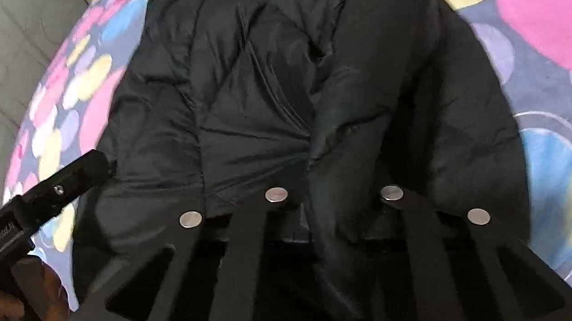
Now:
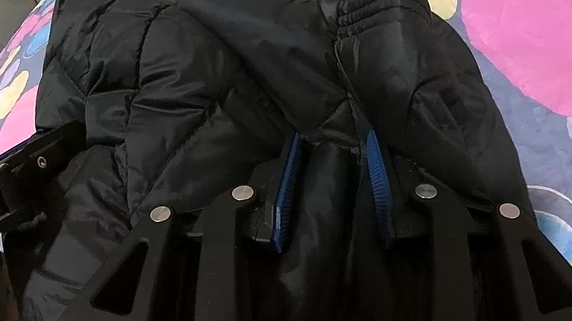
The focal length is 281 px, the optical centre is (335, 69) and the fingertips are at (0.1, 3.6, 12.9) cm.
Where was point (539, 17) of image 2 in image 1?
out of view
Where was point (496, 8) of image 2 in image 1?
out of view
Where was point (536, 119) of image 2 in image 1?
[546, 69]
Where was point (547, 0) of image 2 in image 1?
out of view
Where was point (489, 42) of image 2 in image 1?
[514, 15]
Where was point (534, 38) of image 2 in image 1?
[549, 13]
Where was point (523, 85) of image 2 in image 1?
[538, 46]
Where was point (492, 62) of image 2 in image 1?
[515, 30]
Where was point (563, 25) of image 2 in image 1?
out of view
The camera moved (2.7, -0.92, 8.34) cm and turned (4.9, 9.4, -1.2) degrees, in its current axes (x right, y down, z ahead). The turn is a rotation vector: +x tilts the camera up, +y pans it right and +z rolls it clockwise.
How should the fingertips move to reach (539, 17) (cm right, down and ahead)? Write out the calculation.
In image 1: out of view, so can't triangulate
Depth by eye ≈ 19.5 cm
Right of the camera ≈ 17.9 cm
Down from the camera ≈ -4.7 cm
Offset = (right, down, depth) − fingertips = (17.9, -4.7, 19.5) − (0.1, 3.6, 12.9) = (17.8, -8.3, 6.6) cm
Between the fingers? no
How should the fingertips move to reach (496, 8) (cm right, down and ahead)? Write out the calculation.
In image 1: out of view, so can't triangulate
Depth by eye ≈ 20.7 cm
Right of the camera ≈ 13.8 cm
Down from the camera ≈ -5.2 cm
Offset = (right, down, depth) − fingertips = (13.8, -5.2, 20.7) − (0.1, 3.6, 12.9) = (13.7, -8.8, 7.8) cm
Between the fingers? no
